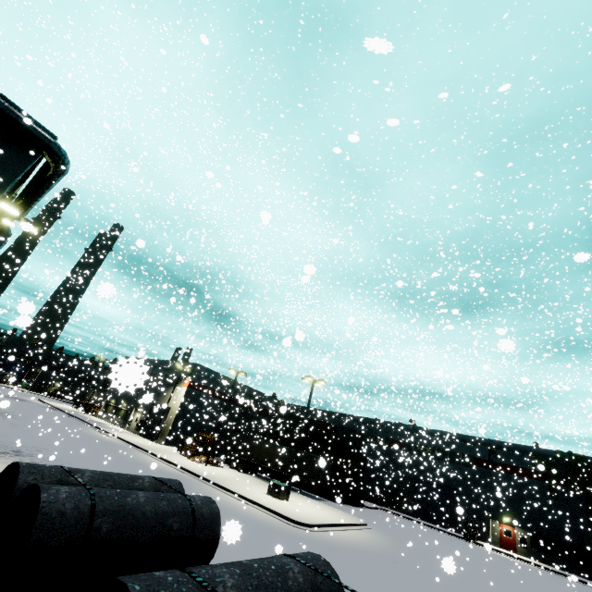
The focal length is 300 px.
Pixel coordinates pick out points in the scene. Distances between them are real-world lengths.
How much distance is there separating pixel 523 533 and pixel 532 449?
8.70 metres

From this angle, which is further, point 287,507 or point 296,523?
point 287,507

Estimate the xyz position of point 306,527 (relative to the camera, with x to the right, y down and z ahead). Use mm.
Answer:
(654, 14237, 18188)

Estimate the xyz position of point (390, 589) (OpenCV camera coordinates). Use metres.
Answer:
(3.97, 12.29, 12.38)

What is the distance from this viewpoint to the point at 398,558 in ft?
57.6

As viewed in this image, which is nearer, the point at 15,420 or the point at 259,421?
the point at 15,420

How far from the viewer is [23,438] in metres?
20.5

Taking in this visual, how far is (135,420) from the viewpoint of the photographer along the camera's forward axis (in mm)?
44594

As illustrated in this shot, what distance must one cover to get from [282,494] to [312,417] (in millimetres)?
29643

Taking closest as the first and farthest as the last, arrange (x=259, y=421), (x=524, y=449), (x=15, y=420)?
1. (x=15, y=420)
2. (x=524, y=449)
3. (x=259, y=421)

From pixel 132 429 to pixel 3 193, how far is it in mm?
40005

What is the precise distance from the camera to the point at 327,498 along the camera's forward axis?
33469 millimetres

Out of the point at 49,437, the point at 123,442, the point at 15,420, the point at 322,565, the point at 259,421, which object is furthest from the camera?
the point at 259,421

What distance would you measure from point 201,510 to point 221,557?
31.5 feet

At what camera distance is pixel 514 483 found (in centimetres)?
3406

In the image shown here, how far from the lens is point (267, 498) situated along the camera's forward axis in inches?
899

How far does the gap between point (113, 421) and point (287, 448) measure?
31081 millimetres

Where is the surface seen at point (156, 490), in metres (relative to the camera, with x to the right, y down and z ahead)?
(-2.08, 2.91, 4.42)

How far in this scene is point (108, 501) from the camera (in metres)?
3.22

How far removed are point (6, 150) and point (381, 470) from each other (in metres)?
50.0

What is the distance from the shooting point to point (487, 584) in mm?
17500

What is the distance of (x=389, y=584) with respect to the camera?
12984 mm

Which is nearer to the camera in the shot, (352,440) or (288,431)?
(352,440)
